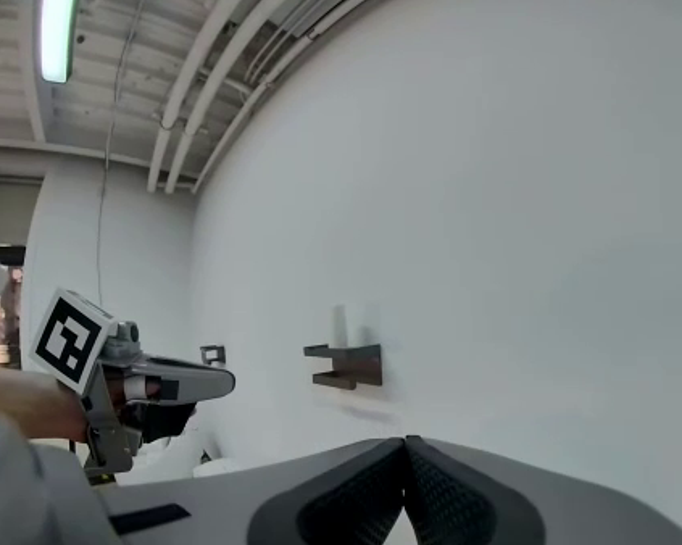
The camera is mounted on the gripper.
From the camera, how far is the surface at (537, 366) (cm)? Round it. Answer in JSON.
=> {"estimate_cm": 28}
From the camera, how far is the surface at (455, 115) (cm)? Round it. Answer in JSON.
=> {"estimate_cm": 46}
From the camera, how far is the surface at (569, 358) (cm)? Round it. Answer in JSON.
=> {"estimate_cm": 24}
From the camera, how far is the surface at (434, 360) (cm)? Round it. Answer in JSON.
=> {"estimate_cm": 42}
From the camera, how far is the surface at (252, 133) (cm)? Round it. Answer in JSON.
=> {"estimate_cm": 144}
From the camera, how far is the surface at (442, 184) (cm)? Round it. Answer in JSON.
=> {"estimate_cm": 46}
